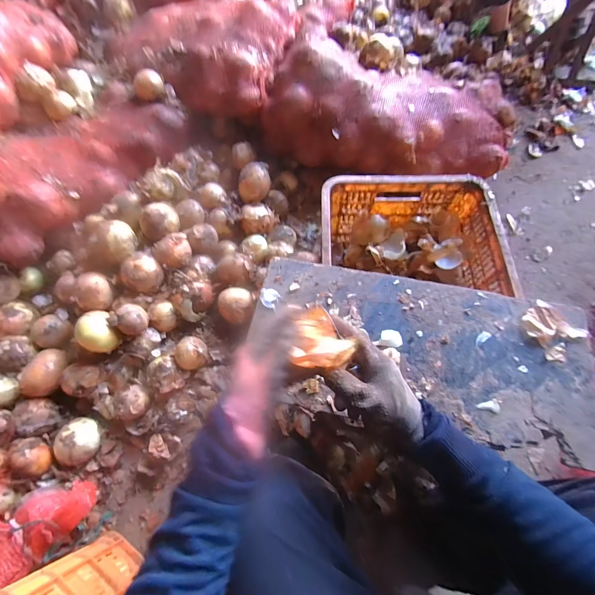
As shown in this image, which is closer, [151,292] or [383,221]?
[383,221]

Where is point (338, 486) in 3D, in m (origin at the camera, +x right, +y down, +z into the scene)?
(0.093, 0.429, 0.709)

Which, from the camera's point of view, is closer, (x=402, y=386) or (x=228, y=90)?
(x=402, y=386)

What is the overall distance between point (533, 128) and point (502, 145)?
0.311m

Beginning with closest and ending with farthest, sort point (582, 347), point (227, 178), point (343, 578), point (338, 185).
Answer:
point (343, 578) → point (582, 347) → point (338, 185) → point (227, 178)

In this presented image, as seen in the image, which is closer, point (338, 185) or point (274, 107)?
point (338, 185)

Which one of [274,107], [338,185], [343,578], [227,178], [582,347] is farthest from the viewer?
[227,178]

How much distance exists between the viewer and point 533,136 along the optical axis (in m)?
1.049

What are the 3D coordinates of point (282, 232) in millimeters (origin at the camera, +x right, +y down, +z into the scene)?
(-44, -187, 903)

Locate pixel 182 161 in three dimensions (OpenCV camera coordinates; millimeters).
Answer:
(-339, -402, 924)

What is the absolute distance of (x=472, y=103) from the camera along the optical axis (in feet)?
2.788

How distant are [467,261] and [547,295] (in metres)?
0.392

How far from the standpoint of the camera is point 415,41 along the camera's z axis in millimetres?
1102

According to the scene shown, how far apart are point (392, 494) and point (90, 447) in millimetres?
703

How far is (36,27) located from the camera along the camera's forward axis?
2.849ft

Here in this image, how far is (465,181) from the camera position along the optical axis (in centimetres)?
64.9

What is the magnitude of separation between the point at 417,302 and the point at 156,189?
73.1 cm

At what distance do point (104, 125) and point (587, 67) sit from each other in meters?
1.669

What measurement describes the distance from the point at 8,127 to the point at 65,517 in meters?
0.971

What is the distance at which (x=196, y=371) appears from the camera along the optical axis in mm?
807

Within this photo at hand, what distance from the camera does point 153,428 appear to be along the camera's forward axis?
0.757m

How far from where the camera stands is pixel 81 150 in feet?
2.817

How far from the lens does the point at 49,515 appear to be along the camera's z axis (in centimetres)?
60.5
